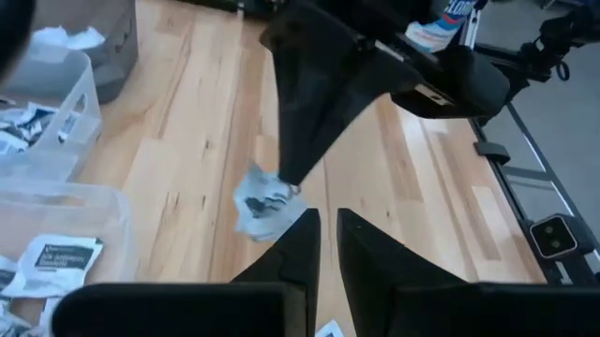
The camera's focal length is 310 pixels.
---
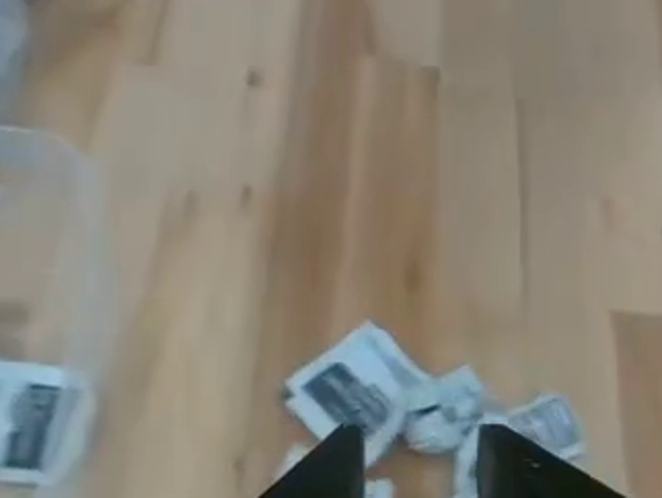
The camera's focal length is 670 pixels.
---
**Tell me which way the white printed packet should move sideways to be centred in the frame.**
right

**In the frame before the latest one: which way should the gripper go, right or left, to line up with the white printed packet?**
left

